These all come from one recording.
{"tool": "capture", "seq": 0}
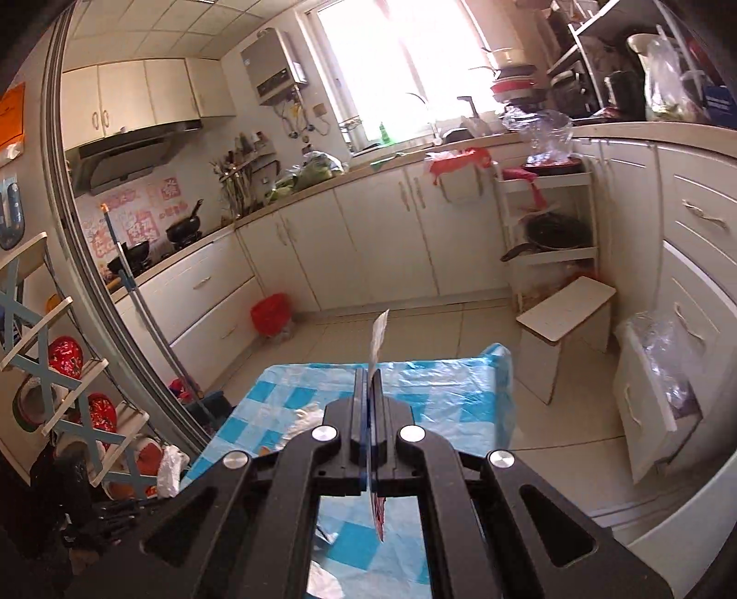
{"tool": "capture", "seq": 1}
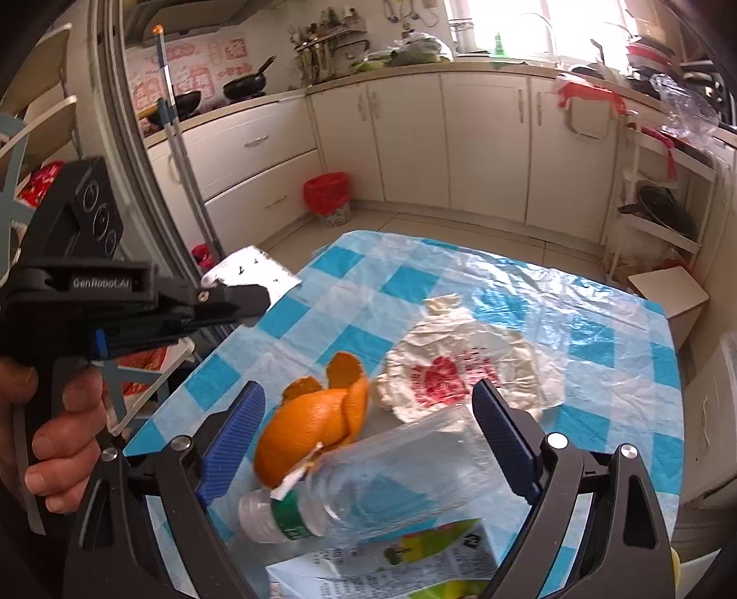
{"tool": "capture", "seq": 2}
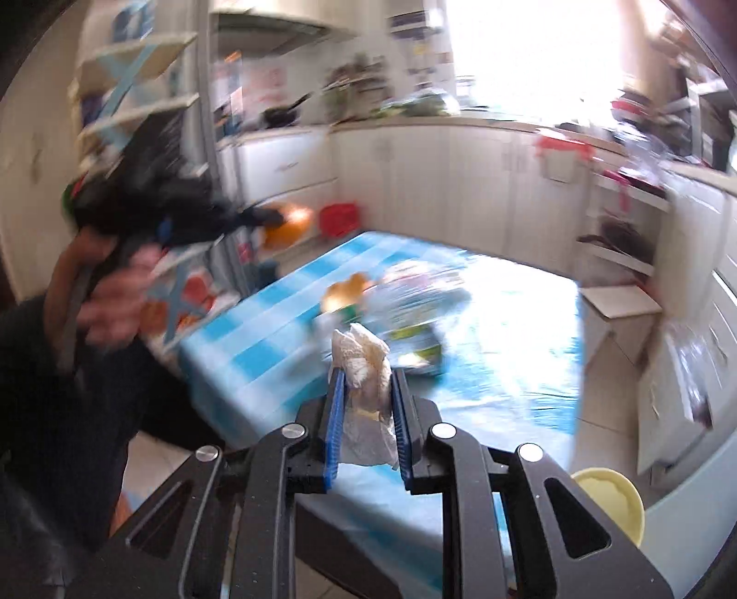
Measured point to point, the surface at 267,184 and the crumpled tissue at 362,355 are 151.4cm apart.
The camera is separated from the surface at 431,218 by 150.9cm.
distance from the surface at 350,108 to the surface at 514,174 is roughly 137.7cm
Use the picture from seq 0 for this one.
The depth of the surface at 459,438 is 33.6cm.
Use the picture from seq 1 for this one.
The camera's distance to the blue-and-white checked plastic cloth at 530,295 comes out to 28.5cm.
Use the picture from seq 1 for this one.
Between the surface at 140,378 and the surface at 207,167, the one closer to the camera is the surface at 140,378.
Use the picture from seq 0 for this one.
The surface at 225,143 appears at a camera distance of 182.1cm.
